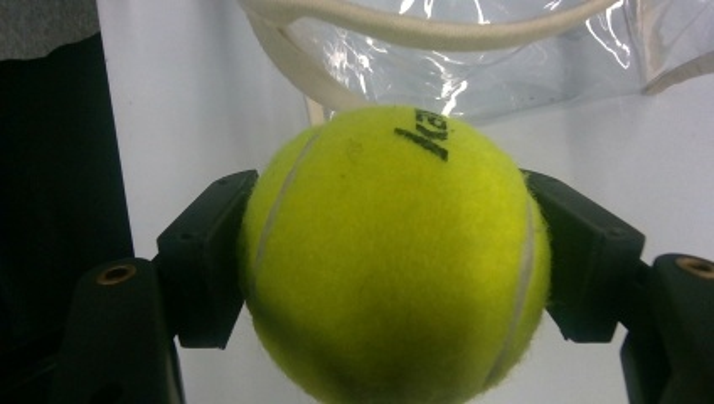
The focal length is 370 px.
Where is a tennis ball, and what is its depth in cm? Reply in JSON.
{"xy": [394, 256], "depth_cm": 6.3}
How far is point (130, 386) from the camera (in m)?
0.048
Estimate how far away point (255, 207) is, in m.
0.077
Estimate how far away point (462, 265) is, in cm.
6.3
